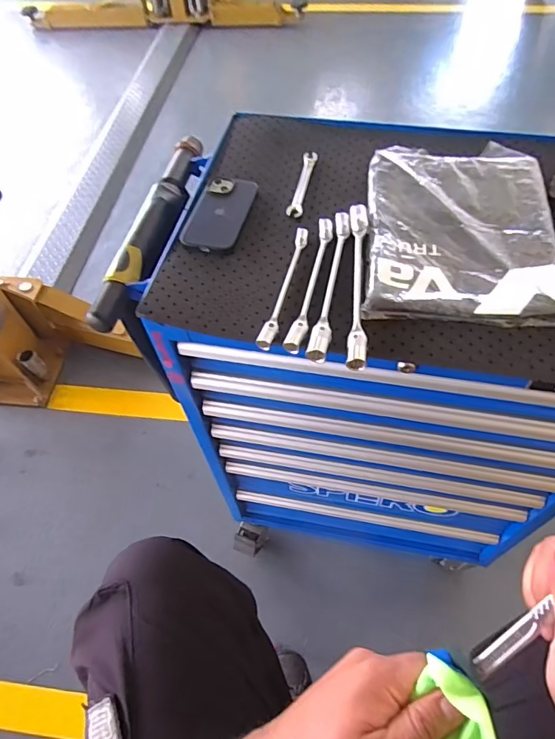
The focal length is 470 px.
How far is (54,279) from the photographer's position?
2.083 meters

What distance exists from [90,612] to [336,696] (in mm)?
345

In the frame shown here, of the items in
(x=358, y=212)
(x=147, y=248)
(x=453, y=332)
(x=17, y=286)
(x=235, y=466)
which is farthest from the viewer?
(x=17, y=286)

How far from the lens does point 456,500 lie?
88.9 centimetres

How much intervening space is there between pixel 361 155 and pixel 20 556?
1433 mm

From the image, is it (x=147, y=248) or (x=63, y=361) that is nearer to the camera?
(x=147, y=248)

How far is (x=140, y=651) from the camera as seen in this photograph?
443mm

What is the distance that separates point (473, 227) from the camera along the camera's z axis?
64.0 centimetres

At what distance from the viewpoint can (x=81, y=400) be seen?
5.473ft

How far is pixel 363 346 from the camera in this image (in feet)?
1.736

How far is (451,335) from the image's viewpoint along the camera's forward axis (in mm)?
552

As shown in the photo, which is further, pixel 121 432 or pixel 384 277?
pixel 121 432

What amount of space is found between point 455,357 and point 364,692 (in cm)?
39.0

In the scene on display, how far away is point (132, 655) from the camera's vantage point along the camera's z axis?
1.443ft

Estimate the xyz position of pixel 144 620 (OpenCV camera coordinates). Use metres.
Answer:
(-0.141, 0.266, 0.466)

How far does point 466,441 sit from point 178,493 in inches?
37.86

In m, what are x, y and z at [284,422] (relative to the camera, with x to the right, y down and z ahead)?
(0.013, 0.098, 0.827)

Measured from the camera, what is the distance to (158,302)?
59.3 centimetres

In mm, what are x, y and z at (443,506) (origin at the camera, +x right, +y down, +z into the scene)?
(339, 282, 909)

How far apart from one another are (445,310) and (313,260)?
18.4cm

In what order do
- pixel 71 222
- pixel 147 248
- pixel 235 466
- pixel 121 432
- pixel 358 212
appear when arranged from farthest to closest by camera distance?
1. pixel 71 222
2. pixel 121 432
3. pixel 235 466
4. pixel 147 248
5. pixel 358 212

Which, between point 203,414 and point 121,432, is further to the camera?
point 121,432

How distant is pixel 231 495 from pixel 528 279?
74.8cm
